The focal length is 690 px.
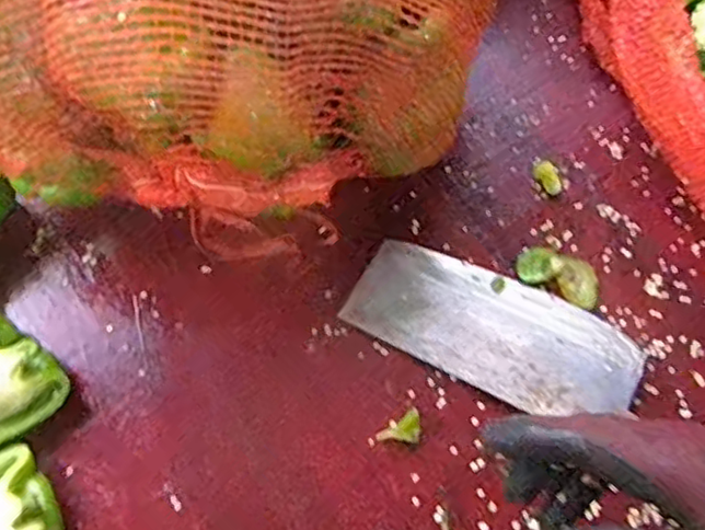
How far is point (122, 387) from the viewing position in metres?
0.49

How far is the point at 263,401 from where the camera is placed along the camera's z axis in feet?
1.59

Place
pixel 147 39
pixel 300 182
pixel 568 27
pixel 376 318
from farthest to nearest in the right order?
pixel 568 27 > pixel 376 318 > pixel 300 182 > pixel 147 39

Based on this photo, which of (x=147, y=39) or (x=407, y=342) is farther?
(x=407, y=342)

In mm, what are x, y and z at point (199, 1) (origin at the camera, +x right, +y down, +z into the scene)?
(-78, -134, 352)

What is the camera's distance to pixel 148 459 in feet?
1.53

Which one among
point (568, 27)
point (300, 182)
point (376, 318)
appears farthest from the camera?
point (568, 27)

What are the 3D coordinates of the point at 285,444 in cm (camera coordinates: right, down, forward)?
(-4.6, 12.2, 47.1)

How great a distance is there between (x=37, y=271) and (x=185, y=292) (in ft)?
0.39

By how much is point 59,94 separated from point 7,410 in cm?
21.3

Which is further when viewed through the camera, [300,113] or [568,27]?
[568,27]

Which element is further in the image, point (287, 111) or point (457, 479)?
point (457, 479)

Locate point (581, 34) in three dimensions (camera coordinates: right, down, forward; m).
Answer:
(0.198, -0.199, 0.593)

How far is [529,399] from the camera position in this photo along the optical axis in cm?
47.1

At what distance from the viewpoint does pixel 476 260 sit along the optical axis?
0.53 m

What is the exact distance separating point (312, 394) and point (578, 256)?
227 mm

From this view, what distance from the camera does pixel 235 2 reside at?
14.22 inches

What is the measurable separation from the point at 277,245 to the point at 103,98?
0.673 feet

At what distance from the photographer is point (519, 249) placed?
1.738ft

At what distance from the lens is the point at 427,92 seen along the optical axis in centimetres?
43.6

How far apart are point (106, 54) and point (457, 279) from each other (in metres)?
0.29

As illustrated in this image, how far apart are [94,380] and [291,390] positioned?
14.0 cm

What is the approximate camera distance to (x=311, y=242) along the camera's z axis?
20.91 inches
